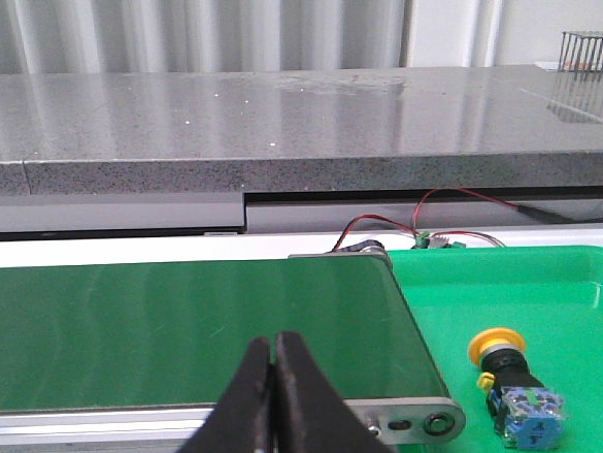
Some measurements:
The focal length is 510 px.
Is the green tray near (563, 298) right of the gripper or left of it?
=> right
does the tool need to go right to center on the button near (516, 387)
Return a boolean.
=> true
side-to-side offset of the green conveyor belt near (170, 331) from fingertips
In centimeters, please.
=> left: 6.6 centimeters
Approach-axis distance from fingertips to the green conveyor belt near (170, 331), please. In centimeters, please.
=> 17.5 centimeters
Do the fingers need to come up or go down in the wrist cam's view to aim at the button near (516, 387)?
=> down
